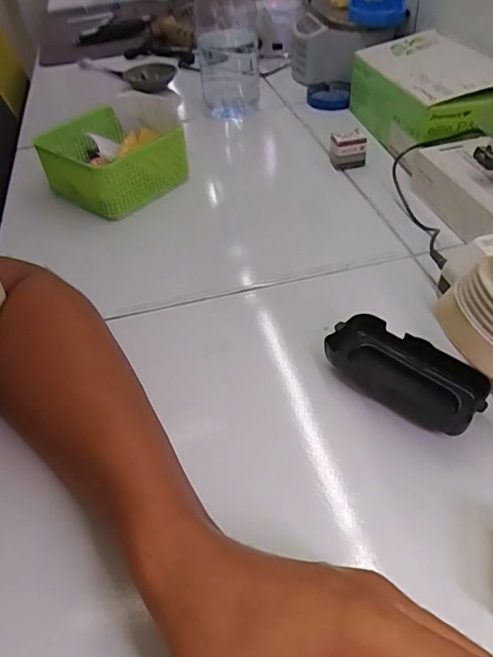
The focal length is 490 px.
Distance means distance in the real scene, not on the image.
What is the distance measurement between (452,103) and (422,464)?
388 mm

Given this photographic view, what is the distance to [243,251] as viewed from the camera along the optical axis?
0.871m

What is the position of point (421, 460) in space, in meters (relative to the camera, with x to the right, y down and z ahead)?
(0.120, 0.090, 0.335)

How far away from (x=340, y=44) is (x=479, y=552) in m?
0.727

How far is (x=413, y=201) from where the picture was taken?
505 millimetres

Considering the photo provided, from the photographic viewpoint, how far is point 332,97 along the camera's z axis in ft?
2.558

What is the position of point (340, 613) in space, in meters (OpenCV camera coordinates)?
(0.036, 0.109, 0.188)

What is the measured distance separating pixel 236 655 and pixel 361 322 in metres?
0.250

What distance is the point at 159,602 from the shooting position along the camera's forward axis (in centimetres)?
20.3

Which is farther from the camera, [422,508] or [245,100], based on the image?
[245,100]

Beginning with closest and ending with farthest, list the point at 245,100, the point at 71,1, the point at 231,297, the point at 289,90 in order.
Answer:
1. the point at 231,297
2. the point at 245,100
3. the point at 289,90
4. the point at 71,1

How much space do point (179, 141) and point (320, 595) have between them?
500 millimetres

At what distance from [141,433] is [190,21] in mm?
1050

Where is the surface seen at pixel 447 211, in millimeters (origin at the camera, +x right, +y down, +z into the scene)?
(227, -133, 554)

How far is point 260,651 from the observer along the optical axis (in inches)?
7.19

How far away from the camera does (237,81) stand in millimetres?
707

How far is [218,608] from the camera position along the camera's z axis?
0.196 meters

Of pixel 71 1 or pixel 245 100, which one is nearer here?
pixel 245 100

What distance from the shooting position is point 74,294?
0.352 metres

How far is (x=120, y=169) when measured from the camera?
1.685 feet

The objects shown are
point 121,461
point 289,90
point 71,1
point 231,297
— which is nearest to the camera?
point 121,461

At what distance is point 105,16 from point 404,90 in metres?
1.046

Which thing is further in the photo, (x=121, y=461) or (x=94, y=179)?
(x=94, y=179)
